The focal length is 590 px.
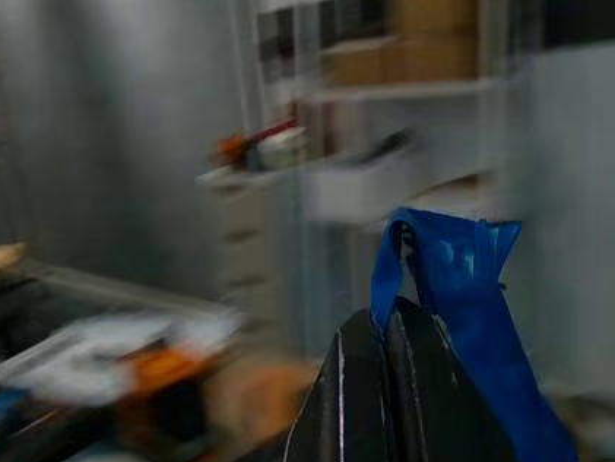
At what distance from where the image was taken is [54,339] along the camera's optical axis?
27.02 inches

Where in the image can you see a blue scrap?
(482, 375)

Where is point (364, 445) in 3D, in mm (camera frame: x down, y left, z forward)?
(26, -7, 71)

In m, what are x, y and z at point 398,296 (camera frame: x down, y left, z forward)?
(0.012, -0.017, 0.111)

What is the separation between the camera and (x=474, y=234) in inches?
4.86

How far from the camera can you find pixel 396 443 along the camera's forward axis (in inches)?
2.97

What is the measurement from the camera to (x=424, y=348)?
8.3 centimetres

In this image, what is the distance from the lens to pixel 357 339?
0.093m

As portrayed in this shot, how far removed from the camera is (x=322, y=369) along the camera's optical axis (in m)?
0.089

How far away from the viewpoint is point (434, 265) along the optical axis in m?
0.119

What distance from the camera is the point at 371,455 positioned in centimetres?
7.0
